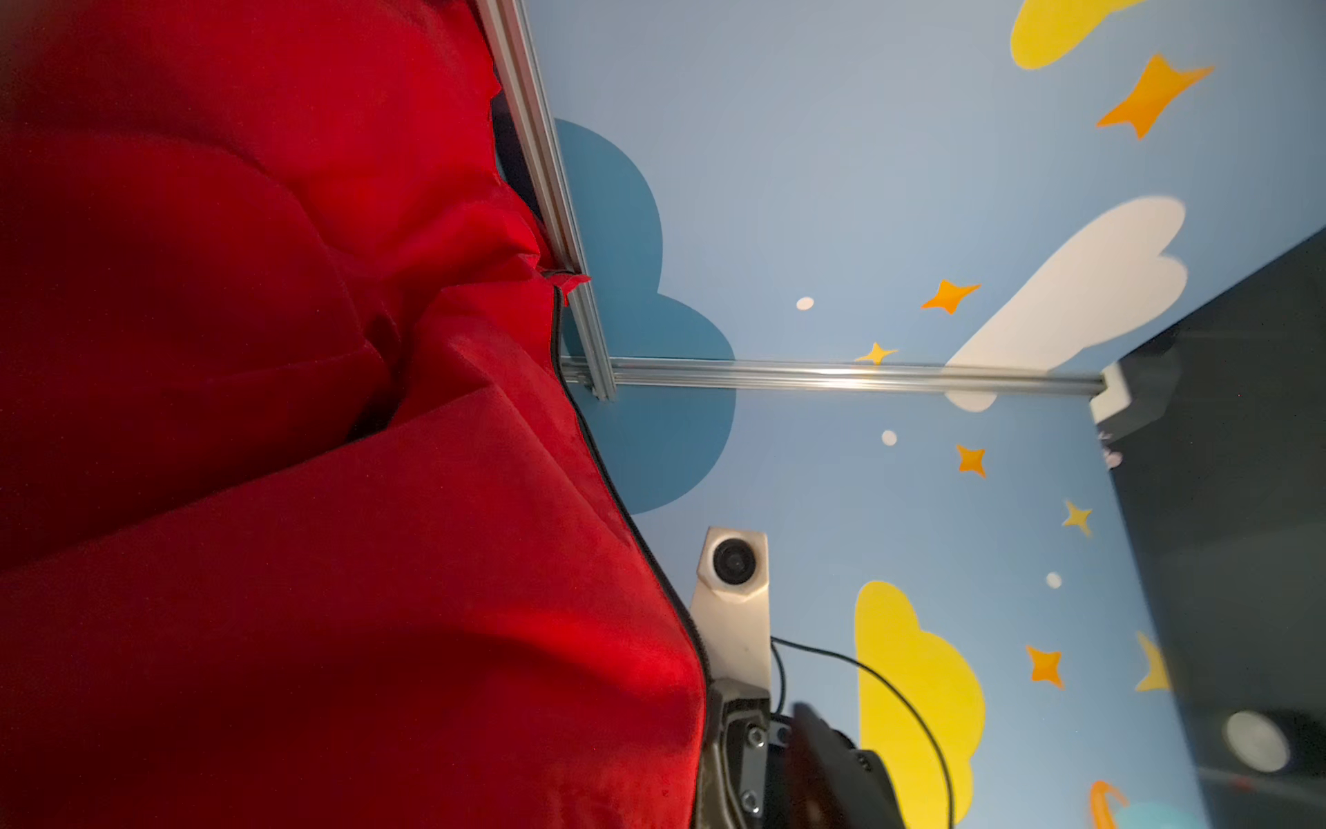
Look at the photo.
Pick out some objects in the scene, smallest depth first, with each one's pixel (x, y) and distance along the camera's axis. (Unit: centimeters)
1. white camera: [729, 606], 23.2 cm
2. metal aluminum frame: [513, 89], 38.8 cm

